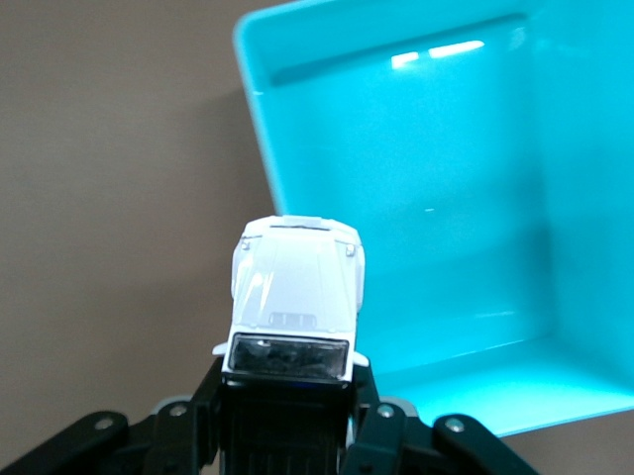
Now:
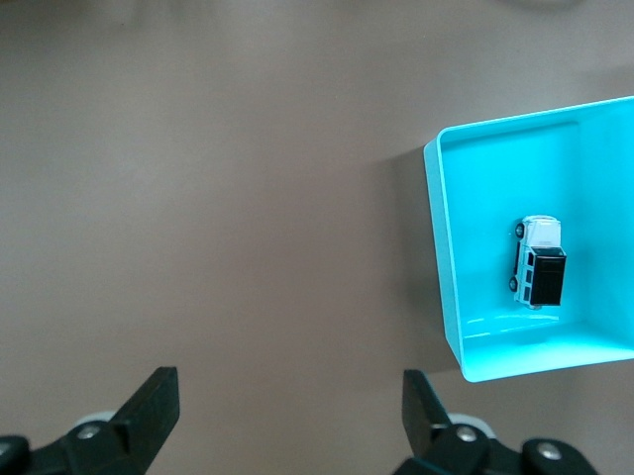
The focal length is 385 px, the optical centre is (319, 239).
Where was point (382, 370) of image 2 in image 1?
hidden
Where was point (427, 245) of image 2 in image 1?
hidden
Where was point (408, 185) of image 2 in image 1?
[254, 142]
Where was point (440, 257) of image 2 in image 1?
hidden
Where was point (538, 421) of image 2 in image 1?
out of view
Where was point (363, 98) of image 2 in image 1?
out of view
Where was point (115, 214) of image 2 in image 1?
out of view
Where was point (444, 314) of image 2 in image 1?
hidden
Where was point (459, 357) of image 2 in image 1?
hidden
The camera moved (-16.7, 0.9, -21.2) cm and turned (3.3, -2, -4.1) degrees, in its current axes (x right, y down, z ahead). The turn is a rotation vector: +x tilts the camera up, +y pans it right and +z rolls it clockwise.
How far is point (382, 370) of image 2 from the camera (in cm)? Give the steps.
In image 1: hidden, so can't triangulate
Estimated depth ~ 59.1 cm
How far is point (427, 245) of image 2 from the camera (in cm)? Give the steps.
In image 1: hidden, so can't triangulate
Estimated depth ~ 56.1 cm
